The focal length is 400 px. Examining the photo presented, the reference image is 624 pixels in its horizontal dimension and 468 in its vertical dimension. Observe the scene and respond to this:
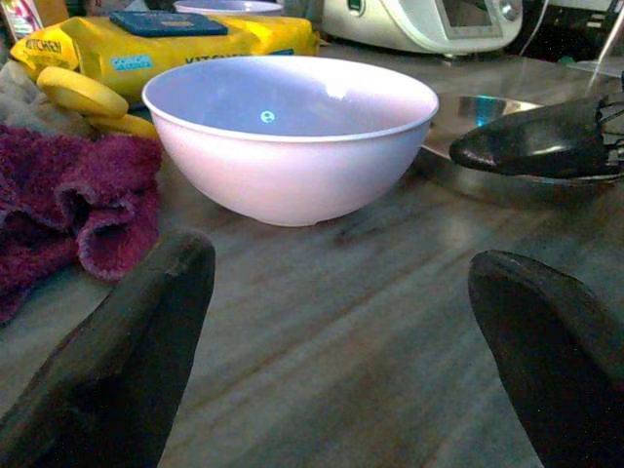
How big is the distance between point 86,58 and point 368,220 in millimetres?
221

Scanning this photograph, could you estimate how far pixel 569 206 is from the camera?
219mm

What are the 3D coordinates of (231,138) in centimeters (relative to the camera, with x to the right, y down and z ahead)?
(-3.1, -3.5, 14.8)

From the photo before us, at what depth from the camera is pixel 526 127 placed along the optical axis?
0.185 meters

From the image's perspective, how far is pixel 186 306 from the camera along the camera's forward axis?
7.9cm

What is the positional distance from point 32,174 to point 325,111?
16.1cm

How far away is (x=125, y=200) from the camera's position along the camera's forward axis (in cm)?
17.4

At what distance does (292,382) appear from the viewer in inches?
4.86

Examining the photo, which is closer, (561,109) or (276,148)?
(276,148)

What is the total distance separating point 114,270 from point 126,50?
0.200 metres

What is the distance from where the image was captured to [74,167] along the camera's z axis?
17.0cm

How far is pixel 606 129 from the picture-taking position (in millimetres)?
165

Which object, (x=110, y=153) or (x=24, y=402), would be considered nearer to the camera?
(x=24, y=402)

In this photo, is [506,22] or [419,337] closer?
[419,337]

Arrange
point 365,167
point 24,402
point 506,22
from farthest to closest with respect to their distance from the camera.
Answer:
point 506,22, point 365,167, point 24,402

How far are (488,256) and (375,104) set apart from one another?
0.165 m

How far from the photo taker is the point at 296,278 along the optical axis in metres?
0.162

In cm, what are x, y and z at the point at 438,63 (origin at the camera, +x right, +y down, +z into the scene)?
(15.6, -21.3, 49.8)

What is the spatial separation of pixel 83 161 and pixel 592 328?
0.189 m

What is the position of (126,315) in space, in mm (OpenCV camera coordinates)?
(-31, 14, 64)

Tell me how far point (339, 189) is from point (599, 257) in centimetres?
12.8

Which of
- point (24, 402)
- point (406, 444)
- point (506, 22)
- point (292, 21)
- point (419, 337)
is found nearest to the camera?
point (24, 402)

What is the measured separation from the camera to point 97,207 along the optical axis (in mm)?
168
